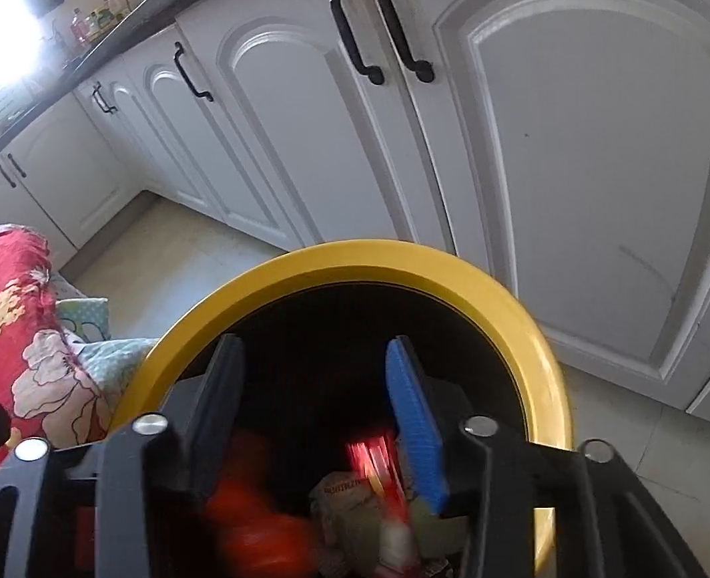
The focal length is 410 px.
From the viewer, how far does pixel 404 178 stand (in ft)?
1.61

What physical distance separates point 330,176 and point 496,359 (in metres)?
0.46

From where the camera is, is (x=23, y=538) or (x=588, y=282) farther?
(x=588, y=282)

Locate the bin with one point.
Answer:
(519, 315)

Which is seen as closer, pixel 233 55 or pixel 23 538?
pixel 23 538

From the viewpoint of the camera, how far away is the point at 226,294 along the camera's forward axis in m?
0.28

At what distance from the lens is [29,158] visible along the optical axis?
1.22 metres

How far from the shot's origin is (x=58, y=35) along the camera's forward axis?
1.39m

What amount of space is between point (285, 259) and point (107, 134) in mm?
1561

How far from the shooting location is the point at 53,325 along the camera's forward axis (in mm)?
269

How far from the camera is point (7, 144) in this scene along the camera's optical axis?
1.14 m

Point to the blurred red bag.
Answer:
(265,529)

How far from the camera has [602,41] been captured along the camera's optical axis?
210mm

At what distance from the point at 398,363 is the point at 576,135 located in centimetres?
28.8

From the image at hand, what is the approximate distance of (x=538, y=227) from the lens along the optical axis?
40.2cm

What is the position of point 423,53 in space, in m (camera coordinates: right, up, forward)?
(0.067, 0.210, 0.324)

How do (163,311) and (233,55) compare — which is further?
(163,311)

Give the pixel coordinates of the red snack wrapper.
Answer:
(379, 476)

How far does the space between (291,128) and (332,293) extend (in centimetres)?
37.5

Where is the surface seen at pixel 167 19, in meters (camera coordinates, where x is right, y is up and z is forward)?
(-0.299, 0.436, 0.508)
